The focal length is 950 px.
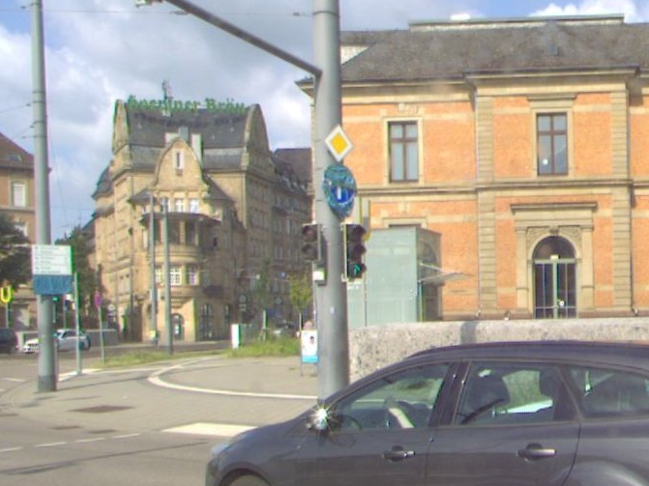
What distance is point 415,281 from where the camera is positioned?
3026 cm

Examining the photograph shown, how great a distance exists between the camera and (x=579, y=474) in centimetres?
468

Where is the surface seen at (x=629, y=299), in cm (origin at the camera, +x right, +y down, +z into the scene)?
(1224, 208, 3699)

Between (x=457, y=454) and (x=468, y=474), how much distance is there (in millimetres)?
131

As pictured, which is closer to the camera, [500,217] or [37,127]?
[37,127]

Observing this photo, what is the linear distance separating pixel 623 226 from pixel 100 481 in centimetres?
2931

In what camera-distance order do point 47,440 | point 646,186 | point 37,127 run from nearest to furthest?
1. point 47,440
2. point 37,127
3. point 646,186

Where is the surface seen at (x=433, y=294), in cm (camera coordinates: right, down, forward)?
(371, 165, 3223)

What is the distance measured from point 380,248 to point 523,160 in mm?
10072

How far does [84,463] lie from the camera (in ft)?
41.9

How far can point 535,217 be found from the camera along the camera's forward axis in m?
37.5

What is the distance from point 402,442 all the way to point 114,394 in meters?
19.8

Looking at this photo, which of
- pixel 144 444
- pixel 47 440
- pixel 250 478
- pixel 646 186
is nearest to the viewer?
pixel 250 478

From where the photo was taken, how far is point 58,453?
1402 centimetres

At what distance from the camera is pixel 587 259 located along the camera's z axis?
121 ft

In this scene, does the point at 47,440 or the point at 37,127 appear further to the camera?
the point at 37,127

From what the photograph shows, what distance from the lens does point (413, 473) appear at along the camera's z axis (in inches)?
216

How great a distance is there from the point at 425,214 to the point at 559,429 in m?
34.9

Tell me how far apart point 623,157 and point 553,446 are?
111 ft

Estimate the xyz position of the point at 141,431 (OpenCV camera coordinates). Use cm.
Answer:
(-302, 313, 1727)

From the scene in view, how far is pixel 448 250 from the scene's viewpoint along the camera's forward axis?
3923 cm

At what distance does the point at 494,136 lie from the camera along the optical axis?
126ft

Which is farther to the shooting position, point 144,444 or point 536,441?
point 144,444
